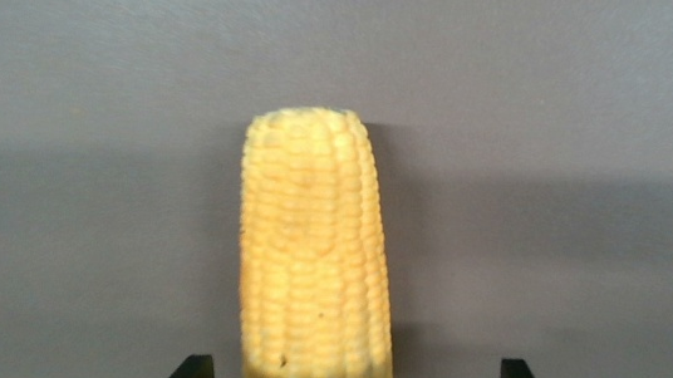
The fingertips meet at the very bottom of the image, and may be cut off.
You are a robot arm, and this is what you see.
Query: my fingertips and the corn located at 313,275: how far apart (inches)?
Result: approximately 1.9 in
